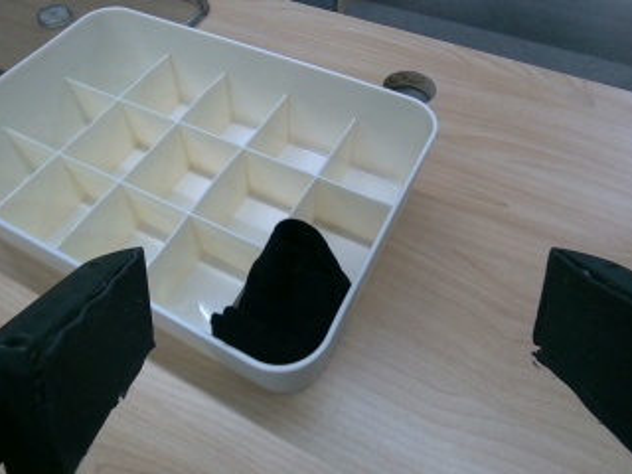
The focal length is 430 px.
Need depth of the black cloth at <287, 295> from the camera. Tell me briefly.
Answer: Around 22.5 cm.
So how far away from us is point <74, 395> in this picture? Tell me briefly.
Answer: 6.3 cm from the camera.
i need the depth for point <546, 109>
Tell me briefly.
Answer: That's 39.0 cm.
